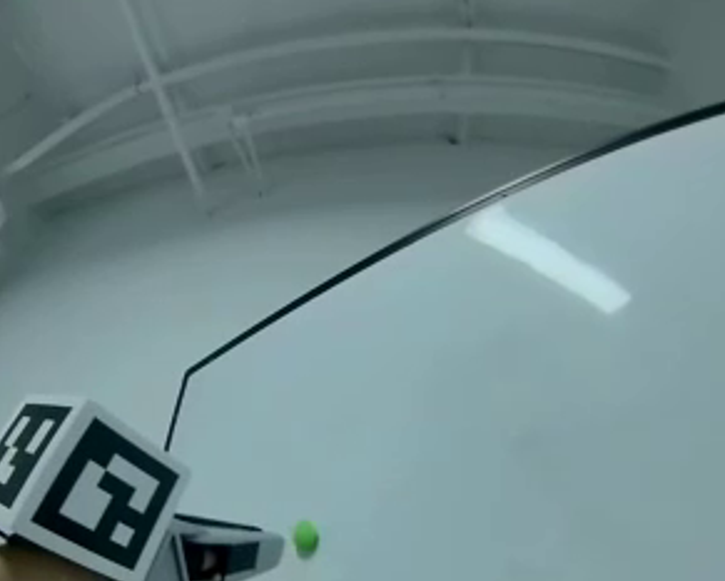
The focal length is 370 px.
Input: Work out how far the magnet at (307, 534) is from the camera's viewpoint. Answer in a sentence.
Output: The magnet at (307, 534) sits about 28.6 cm away.
Input: Depth ordering question: the surface at (591, 135) in front of the surface at (649, 437) relative to the camera? (Y/N)
Output: N
Input: Depth to the surface at (215, 422), please. Answer in a sentence.
Output: That's 52.3 cm.
Input: How far is it from the surface at (584, 230) over to the surface at (591, 135)? Tell me briefly.
Output: Around 247.2 cm, point to point.
Input: Estimate the distance between the camera and the surface at (549, 240). Tell me briefly.
Output: Maybe 36.4 cm.
Input: For the surface at (584, 230) and the surface at (379, 100), whose distance to the camera is larger? Tell me briefly.
Output: the surface at (379, 100)
Input: The surface at (302, 225) is how far from the camera? Tell me briefly.
Output: About 180.0 cm from the camera.
Input: Measure the surface at (302, 225) to the surface at (215, 422), straight line. Tell me briefly.
Output: roughly 137.1 cm
